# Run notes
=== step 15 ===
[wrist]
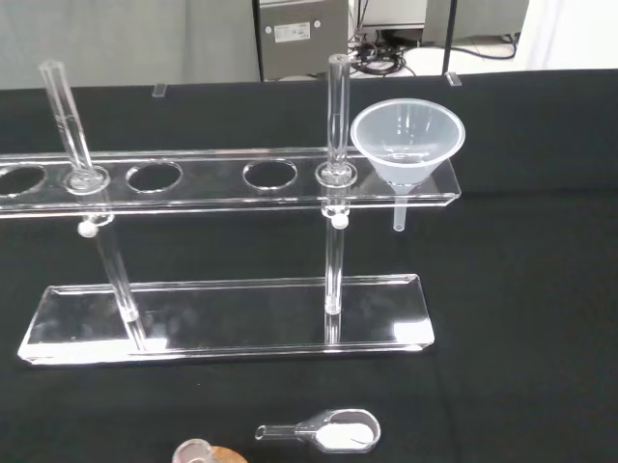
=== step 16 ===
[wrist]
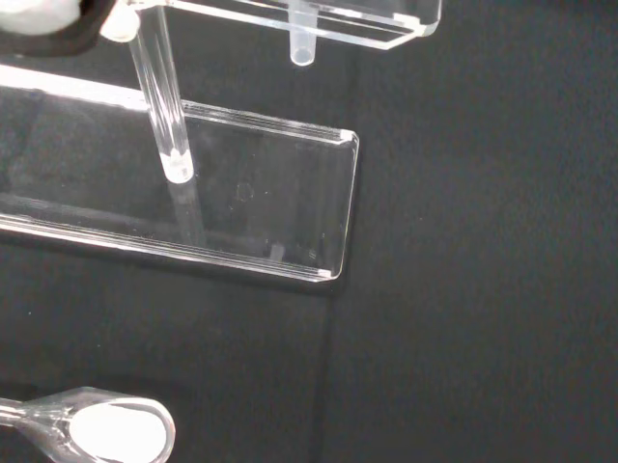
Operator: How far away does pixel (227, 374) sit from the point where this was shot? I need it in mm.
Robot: I'd estimate 298 millimetres.
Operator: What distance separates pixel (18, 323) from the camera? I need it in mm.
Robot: 297 millimetres from the camera.
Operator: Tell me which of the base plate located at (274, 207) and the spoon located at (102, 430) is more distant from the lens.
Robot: That's the base plate.
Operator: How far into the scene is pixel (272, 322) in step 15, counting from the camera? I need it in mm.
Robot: About 606 millimetres from the camera.
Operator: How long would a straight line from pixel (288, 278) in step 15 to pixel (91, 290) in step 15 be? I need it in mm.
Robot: That's roughly 212 millimetres.
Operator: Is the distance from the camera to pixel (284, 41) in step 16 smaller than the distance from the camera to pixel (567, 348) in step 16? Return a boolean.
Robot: False
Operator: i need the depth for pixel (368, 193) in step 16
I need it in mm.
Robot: Depth: 347 millimetres.
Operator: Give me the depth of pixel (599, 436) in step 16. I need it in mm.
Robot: I'd say 306 millimetres.
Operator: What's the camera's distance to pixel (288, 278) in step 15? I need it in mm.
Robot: Estimated at 655 millimetres.
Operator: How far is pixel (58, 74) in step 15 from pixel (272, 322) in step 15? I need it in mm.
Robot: About 306 millimetres.
